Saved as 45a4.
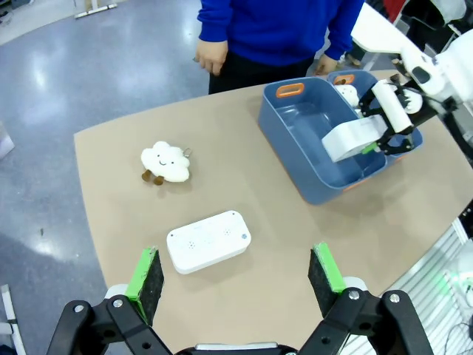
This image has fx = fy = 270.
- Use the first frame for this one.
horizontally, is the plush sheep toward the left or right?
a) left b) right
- a) left
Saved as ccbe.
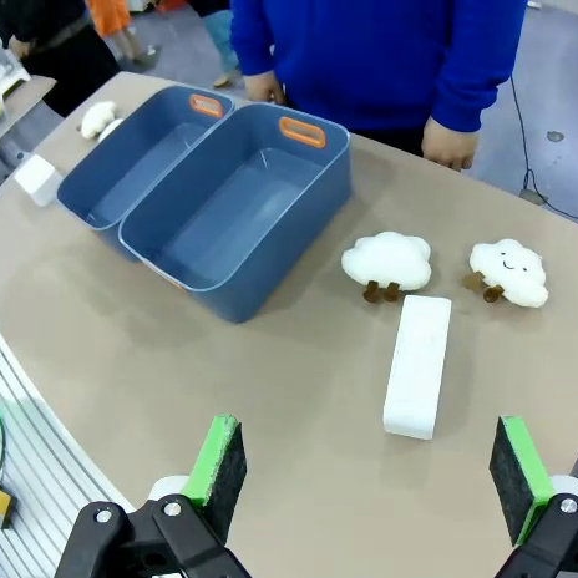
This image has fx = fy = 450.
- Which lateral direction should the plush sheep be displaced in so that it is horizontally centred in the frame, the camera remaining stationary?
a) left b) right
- a) left
